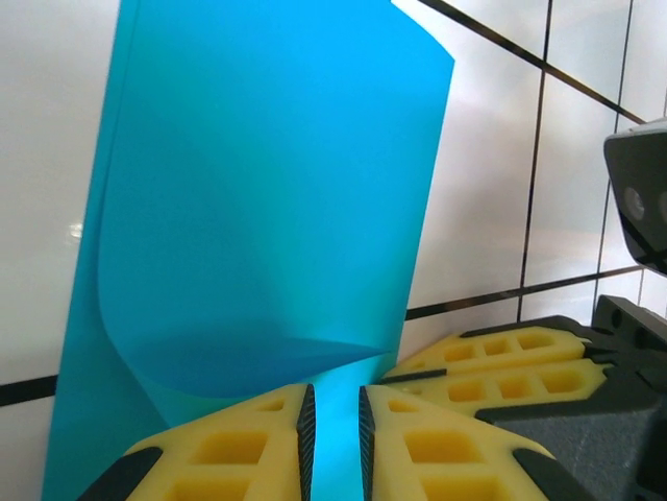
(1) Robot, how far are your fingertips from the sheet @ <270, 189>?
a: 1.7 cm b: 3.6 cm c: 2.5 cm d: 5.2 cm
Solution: d
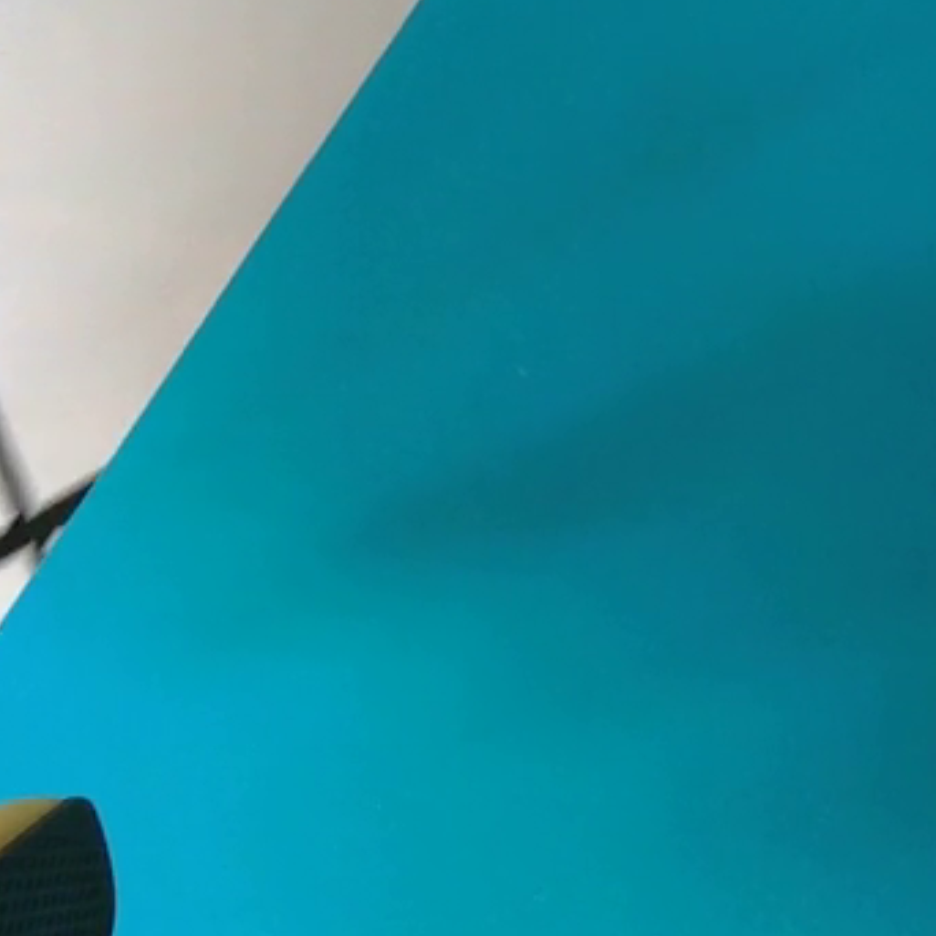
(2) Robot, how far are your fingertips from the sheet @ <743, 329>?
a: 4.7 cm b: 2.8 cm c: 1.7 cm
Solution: a
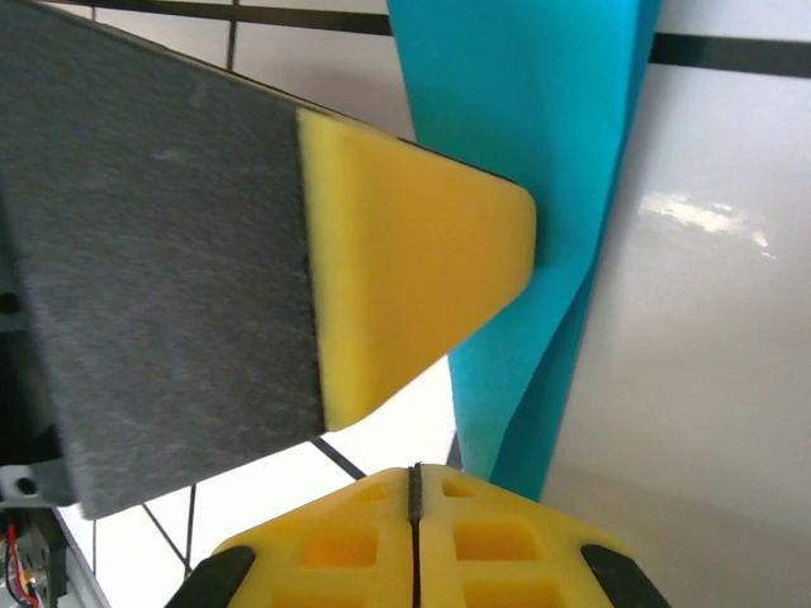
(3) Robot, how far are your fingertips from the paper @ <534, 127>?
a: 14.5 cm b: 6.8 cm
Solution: b
